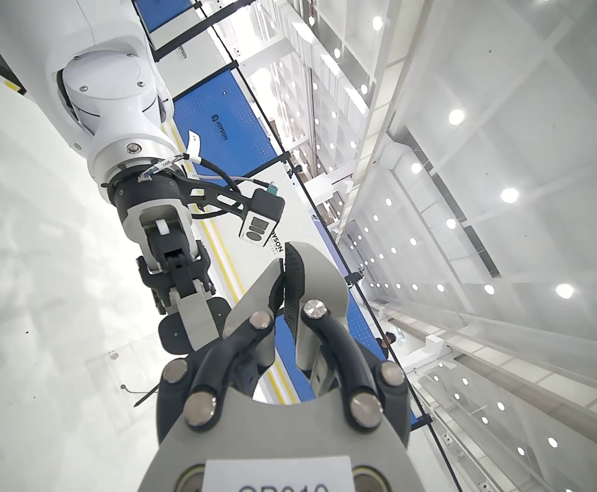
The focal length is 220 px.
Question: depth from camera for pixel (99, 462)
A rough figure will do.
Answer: approximately 21 cm

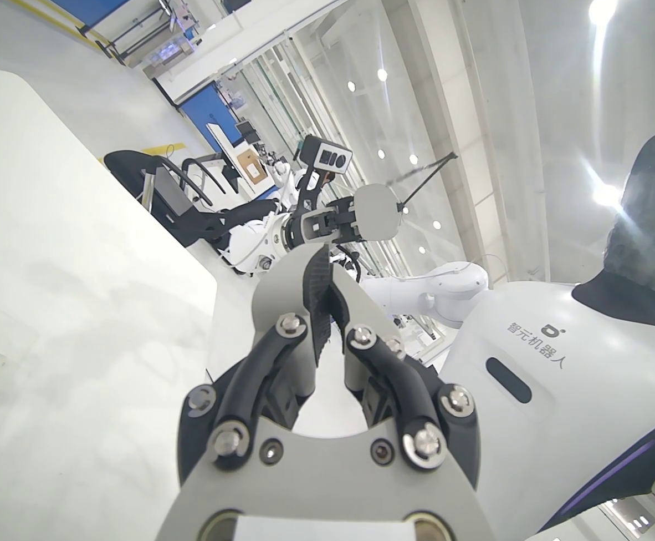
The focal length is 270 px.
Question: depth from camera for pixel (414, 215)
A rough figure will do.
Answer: approximately 547 cm

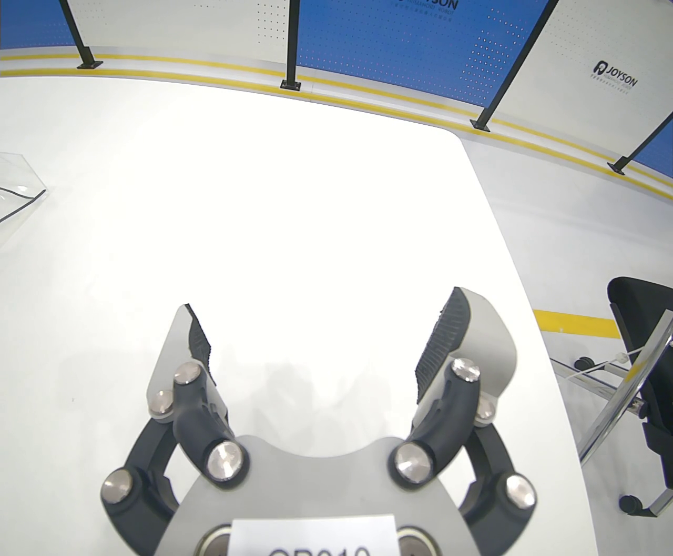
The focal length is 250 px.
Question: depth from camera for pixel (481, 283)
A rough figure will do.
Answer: approximately 27 cm

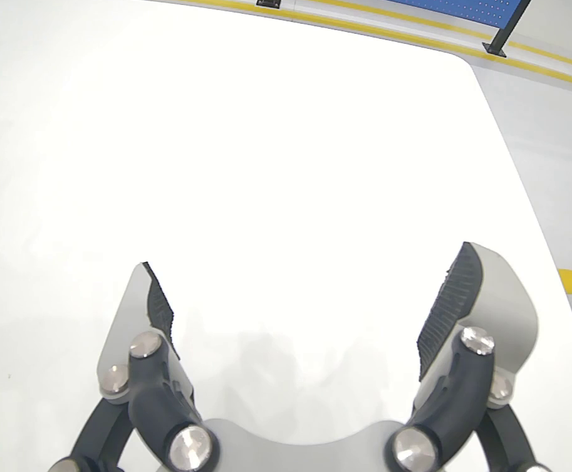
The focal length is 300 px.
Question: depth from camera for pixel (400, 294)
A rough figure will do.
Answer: approximately 22 cm

